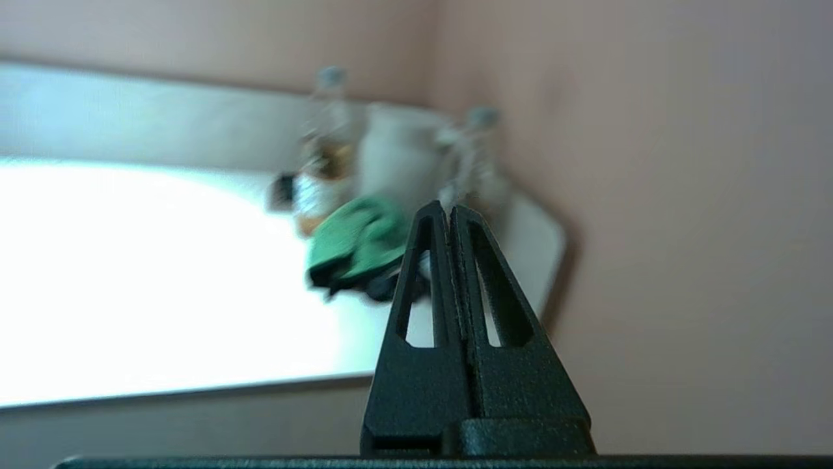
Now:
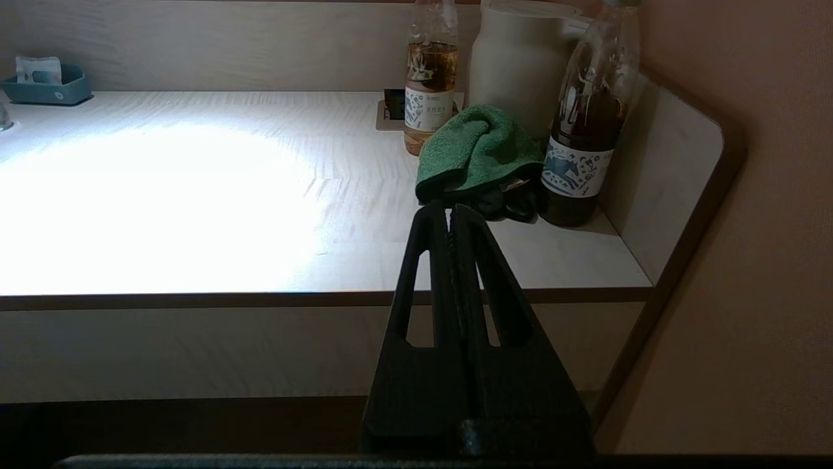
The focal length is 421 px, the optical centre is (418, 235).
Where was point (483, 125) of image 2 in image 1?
[371, 213]
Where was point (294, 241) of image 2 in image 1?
[174, 329]
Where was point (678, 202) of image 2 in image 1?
[535, 286]
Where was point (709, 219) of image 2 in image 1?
[558, 300]
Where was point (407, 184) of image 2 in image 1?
[299, 268]
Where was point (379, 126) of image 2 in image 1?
[270, 208]
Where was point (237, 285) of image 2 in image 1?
[102, 382]
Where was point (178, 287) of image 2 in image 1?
[20, 390]
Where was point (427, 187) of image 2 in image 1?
[318, 271]
